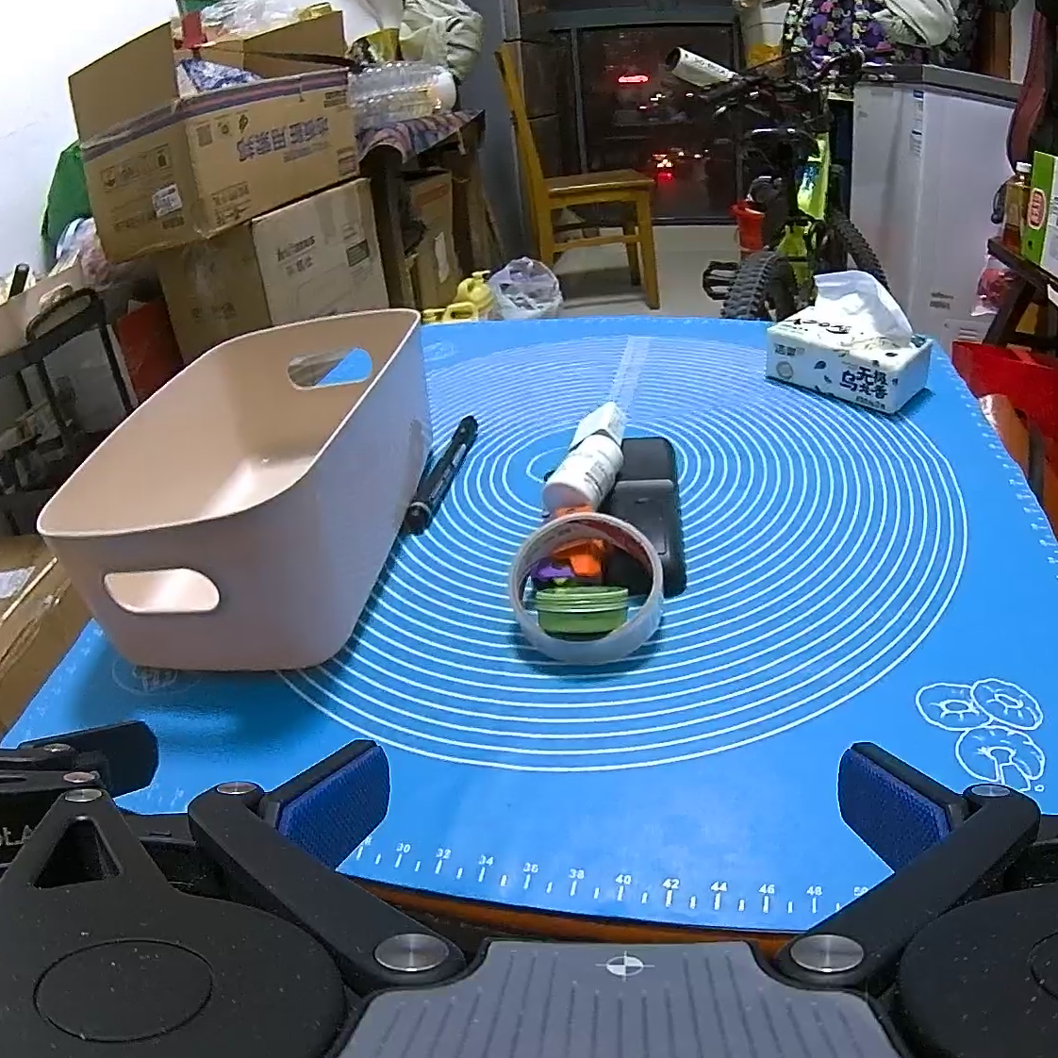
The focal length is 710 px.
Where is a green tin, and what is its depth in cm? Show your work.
Position in the image: (582, 606)
Endpoints: (535, 611), (628, 611)
Size in the image = 628 - 535 = 93 px
Physical size ~ 4.9 cm
Distance = focal length * physical size / size in the image = 710 * 4.9 / 93 = 37.4 cm
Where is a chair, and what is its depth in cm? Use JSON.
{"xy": [591, 199], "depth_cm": 193.9}
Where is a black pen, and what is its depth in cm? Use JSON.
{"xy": [440, 472], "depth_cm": 51.2}
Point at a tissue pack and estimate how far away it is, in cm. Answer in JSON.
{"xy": [851, 364], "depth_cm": 57.1}
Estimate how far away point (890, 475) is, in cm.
50.2
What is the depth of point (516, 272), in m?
1.929
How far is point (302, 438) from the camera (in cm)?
56.3
